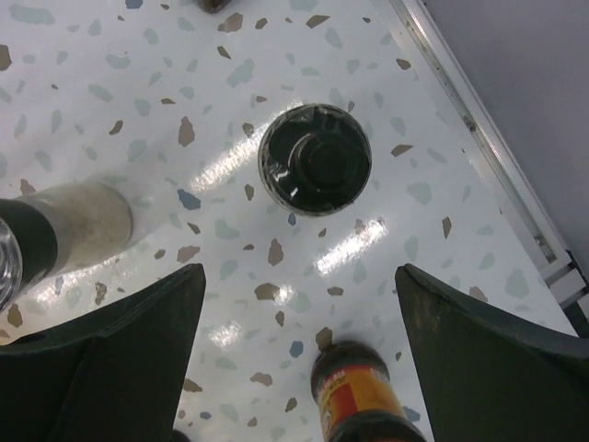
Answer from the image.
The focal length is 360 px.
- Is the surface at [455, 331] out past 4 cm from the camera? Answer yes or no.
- Yes.
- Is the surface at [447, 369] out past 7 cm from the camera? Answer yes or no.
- Yes.
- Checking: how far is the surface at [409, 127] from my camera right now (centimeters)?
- It's about 29.3 cm away.
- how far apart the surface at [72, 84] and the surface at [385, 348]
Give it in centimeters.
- 33.4 cm
